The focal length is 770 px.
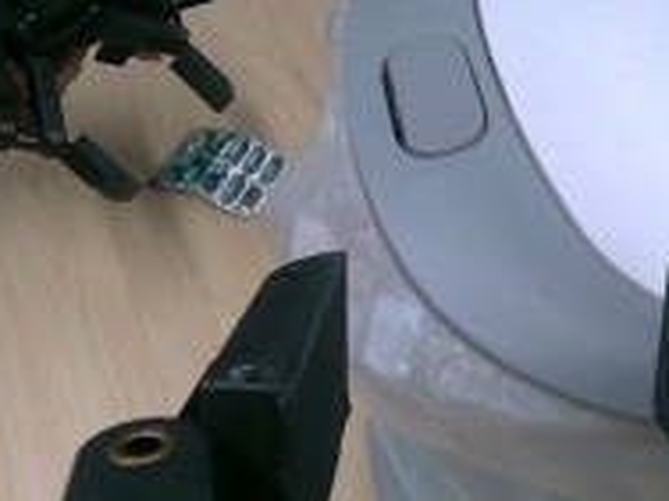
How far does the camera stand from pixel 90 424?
0.421 metres

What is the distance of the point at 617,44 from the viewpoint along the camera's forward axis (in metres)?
0.183

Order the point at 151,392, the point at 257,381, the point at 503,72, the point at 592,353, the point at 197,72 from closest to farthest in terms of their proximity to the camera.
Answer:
the point at 257,381 → the point at 592,353 → the point at 503,72 → the point at 151,392 → the point at 197,72

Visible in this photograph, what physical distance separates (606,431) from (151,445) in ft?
0.318

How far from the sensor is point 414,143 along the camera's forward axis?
0.575 feet

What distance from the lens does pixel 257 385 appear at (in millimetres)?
73

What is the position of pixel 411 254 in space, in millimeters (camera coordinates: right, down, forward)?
(16, 1, 160)

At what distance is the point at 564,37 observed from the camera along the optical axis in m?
0.186

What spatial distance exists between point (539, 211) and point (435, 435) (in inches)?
2.16

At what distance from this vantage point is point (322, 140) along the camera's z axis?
0.682 ft

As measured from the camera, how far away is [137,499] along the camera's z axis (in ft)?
0.208

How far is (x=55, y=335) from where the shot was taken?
0.458 metres

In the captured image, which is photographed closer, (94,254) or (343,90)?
(343,90)

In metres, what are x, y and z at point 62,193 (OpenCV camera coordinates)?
(-0.175, -0.037, 0.527)

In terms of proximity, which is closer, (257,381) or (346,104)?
(257,381)

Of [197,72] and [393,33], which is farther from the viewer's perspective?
[197,72]

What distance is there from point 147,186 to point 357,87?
13.83 inches

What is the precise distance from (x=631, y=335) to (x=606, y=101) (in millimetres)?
61

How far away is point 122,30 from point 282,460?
0.419m

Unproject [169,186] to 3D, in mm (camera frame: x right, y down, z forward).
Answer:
(-104, -41, 513)

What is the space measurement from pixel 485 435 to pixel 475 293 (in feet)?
0.097

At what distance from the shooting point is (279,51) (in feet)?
1.949

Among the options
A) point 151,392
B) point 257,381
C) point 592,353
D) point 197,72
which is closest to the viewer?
point 257,381
